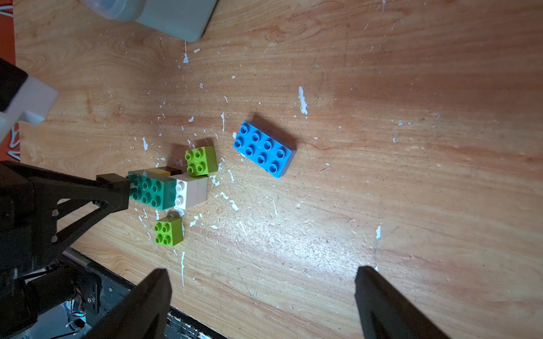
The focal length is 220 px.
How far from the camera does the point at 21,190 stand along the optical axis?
155 mm

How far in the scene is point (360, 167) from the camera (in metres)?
0.210

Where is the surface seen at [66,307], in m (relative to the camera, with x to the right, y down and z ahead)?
(-0.460, 0.289, 0.483)

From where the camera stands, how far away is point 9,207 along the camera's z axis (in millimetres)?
146

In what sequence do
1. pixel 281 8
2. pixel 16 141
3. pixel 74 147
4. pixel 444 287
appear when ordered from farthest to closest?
pixel 16 141 > pixel 74 147 > pixel 281 8 > pixel 444 287

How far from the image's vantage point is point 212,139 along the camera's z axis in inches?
10.88

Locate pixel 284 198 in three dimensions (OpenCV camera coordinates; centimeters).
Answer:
(1.4, 3.0, 24.5)

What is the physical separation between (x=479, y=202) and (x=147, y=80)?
1.324ft

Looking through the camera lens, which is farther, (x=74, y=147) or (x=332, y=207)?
(x=74, y=147)

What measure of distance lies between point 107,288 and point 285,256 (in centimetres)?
38.8

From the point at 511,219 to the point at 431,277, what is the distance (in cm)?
7.2

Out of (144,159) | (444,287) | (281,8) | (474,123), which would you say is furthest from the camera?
(144,159)

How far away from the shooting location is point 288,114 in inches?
9.17

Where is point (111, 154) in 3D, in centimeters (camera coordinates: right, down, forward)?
(-28.1, -2.5, 36.6)

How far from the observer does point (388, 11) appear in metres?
0.186

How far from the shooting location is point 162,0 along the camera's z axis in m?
0.190

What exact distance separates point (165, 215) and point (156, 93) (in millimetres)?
172

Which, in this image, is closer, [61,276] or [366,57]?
[366,57]

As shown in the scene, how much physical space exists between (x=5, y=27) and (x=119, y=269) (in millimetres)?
615

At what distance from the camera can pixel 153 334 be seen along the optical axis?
3.37 inches

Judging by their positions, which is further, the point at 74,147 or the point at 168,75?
the point at 74,147

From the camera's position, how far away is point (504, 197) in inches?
6.82

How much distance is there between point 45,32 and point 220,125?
0.491 m
